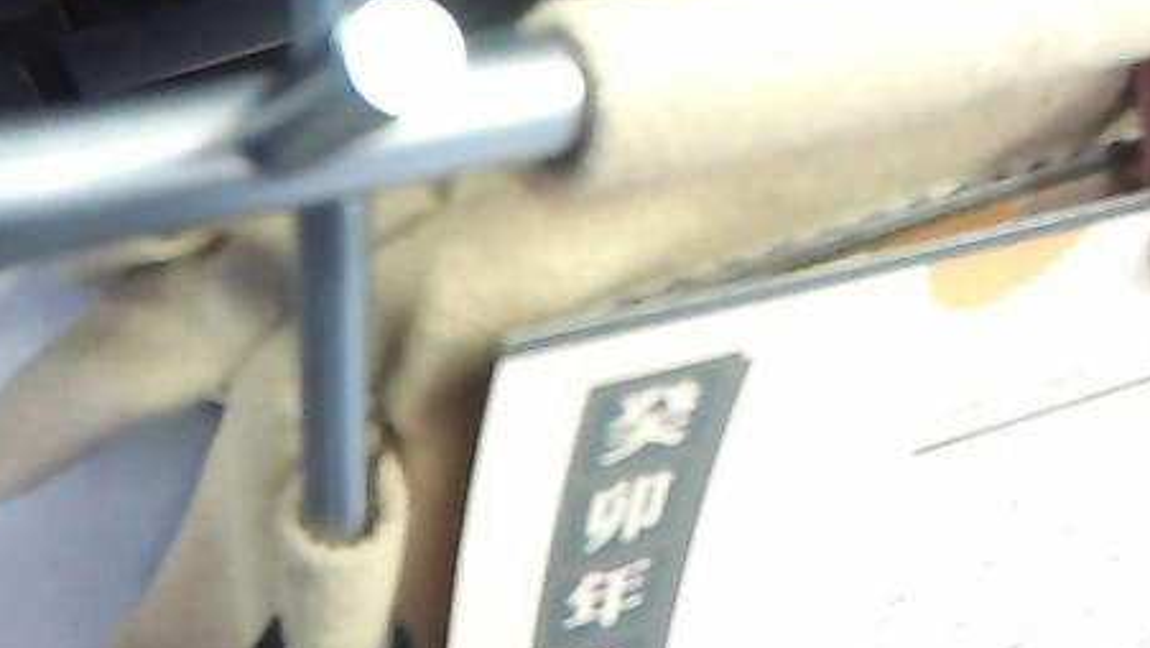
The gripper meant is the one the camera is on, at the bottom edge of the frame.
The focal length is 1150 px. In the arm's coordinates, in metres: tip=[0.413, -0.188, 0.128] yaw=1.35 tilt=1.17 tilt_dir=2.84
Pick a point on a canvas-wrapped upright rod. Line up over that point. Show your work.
Canvas-wrapped upright rod: at (337, 406)
Spot straight below the gripper: (334, 640)
Gap right in the image: about -0.003 m
Gap up in the image: about 0.006 m
Image right, in the arm's axes = (cos(yaw), sin(yaw)) = (cos(1.35), sin(1.35)) = (0.219, 0.976)
Image up, in the arm's axes = (-sin(yaw), cos(yaw)) = (-0.976, 0.219)
Move = gap right * image right + gap up * image up = -0.003 * (0.219, 0.976) + 0.006 * (-0.976, 0.219) = (-0.007, -0.002) m
New position = tip + move = (0.413, -0.188) + (-0.007, -0.002) = (0.406, -0.190) m
Distance to move = sqrt((-0.007)^2 + (-0.002)^2) = 0.007 m
Already lined up (within 0.02 m)? 0.007 < 0.02, so yes
